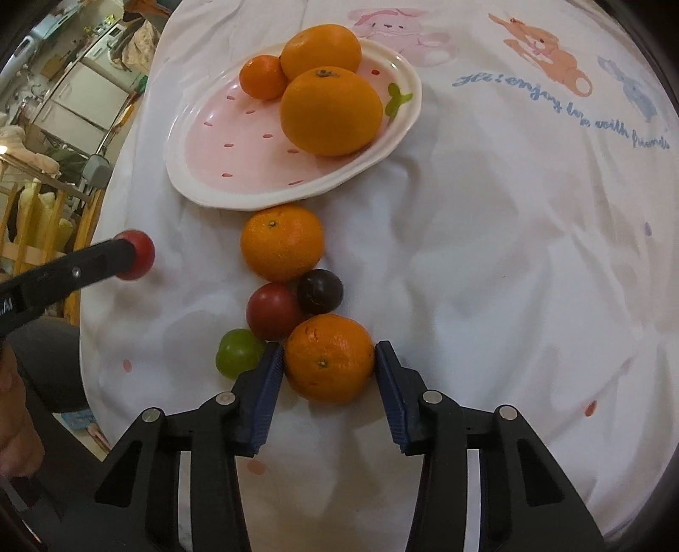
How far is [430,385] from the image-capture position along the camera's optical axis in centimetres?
10.9

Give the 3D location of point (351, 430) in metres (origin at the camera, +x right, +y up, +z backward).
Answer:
(0.011, -0.073, -0.114)

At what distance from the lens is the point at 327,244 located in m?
0.146

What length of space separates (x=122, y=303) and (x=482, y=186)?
0.872ft

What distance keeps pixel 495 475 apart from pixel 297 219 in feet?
0.431

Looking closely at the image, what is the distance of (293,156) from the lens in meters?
0.163

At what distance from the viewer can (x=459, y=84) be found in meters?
0.128

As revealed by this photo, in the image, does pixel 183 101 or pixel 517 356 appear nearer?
pixel 517 356

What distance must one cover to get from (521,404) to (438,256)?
0.287ft

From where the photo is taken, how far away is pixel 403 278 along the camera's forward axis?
0.130m

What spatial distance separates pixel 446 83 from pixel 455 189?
0.310 feet

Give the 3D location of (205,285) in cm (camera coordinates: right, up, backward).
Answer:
(-8.1, -0.2, -15.8)

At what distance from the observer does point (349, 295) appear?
0.452 ft

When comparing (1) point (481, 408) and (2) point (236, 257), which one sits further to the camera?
(2) point (236, 257)

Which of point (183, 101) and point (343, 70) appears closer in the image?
point (343, 70)

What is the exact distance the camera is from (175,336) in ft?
0.501

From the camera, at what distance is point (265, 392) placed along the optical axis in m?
0.085

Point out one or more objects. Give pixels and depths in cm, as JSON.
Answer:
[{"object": "orange", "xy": [281, 242], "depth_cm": 12.3}, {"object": "green fruit", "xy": [238, 353], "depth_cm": 12.6}, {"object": "mandarin", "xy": [329, 359], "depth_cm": 10.4}, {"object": "dark plum", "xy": [319, 291], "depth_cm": 12.8}, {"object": "worktop", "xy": [488, 276], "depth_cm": 11.1}, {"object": "pink plate", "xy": [221, 149], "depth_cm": 17.9}]
